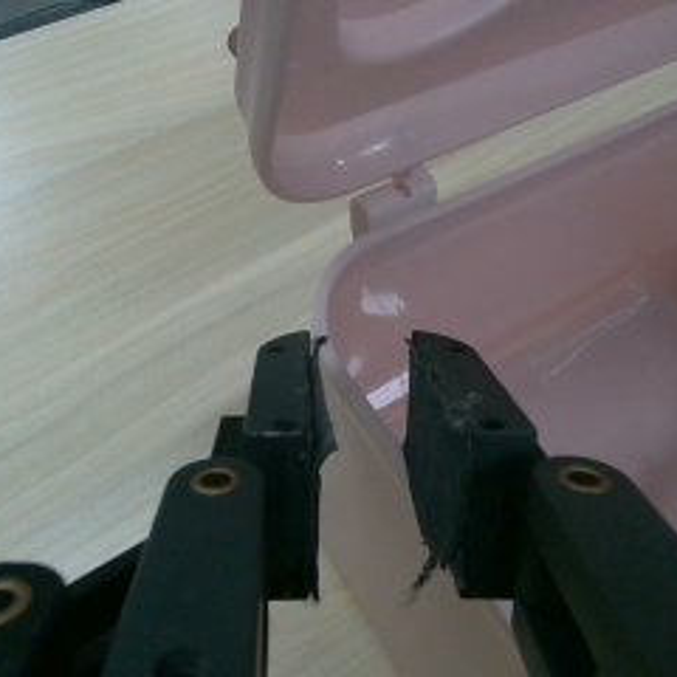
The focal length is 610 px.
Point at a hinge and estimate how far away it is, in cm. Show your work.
Pixel: (407, 196)
Endpoints: (350, 222), (433, 180)
Size in pixels = sqrt((433 - 350)**2 + (222 - 180)**2) = 93 px
Physical size ~ 1.9 cm
Depth = focal length * physical size / size in pixels = 610 * 1.9 / 93 = 12.5 cm
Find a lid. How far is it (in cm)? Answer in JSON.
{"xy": [382, 80], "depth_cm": 10.3}
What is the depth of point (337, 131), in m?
0.105
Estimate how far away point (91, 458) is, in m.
0.234
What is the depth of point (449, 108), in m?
0.124
